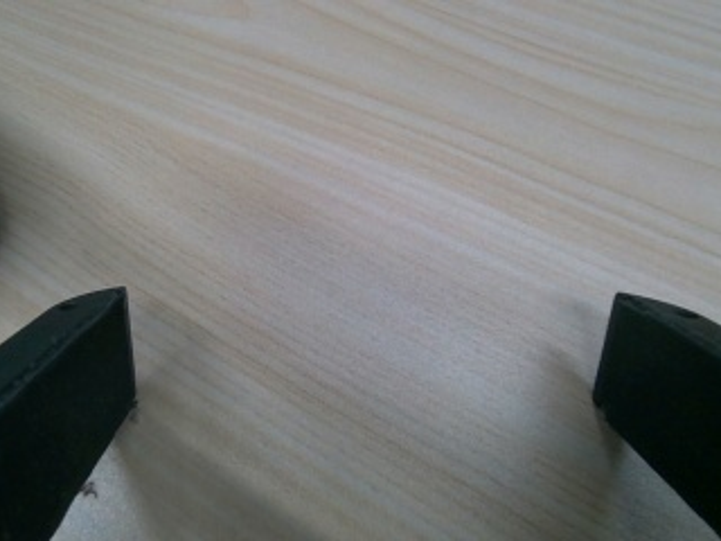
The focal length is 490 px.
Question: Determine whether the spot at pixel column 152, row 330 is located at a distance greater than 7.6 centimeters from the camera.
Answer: yes

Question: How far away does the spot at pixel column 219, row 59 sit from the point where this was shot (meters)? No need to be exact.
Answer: 0.14 meters

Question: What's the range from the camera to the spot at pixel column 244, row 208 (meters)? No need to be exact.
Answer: 0.12 meters

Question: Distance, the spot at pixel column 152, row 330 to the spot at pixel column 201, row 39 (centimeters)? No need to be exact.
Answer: 9 centimeters

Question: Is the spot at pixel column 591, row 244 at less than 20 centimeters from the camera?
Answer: yes

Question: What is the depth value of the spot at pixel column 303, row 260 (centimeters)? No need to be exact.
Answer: 11 centimeters

